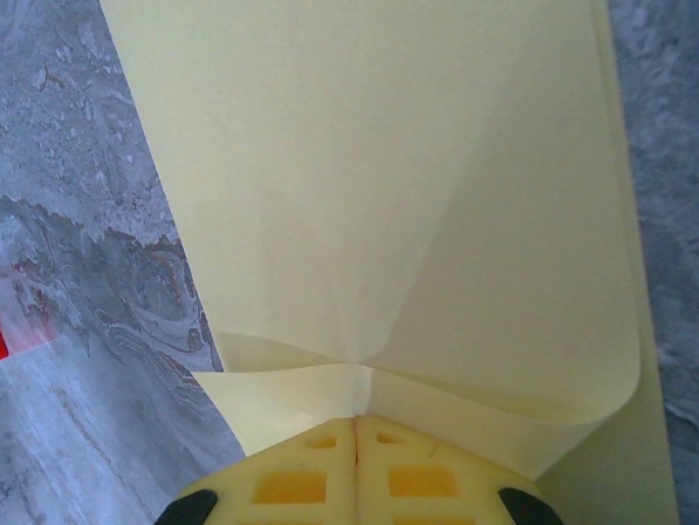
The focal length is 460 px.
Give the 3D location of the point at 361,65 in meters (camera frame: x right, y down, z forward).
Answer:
(0.002, -0.030, 0.069)

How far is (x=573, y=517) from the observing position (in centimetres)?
6.6

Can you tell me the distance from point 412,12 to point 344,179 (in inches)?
1.07

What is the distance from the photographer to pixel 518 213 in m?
0.060

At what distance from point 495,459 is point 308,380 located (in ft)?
0.141

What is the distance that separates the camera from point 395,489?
0.071 meters

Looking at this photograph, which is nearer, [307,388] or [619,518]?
[619,518]

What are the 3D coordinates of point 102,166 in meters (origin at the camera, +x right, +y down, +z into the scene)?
(-0.075, -0.029, 0.138)

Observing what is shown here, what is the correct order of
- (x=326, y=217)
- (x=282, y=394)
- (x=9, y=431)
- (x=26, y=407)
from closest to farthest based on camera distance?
(x=326, y=217)
(x=282, y=394)
(x=26, y=407)
(x=9, y=431)

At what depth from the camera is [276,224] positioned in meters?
0.092

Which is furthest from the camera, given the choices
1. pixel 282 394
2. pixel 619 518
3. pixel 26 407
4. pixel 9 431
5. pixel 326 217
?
pixel 9 431

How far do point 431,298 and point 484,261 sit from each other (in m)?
0.012

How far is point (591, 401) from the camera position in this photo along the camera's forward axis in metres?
0.060

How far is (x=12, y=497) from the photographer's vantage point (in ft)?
1.753

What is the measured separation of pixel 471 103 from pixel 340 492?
0.056 metres

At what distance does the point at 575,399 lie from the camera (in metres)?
0.061

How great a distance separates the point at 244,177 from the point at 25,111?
0.418 ft

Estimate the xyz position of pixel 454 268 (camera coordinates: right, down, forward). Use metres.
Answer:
(0.016, 0.001, 0.069)

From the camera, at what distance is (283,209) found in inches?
3.54

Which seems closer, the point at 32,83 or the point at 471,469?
the point at 471,469

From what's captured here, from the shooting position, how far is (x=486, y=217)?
0.207 feet

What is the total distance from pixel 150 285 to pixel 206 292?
0.032 metres

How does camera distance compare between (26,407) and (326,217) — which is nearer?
(326,217)
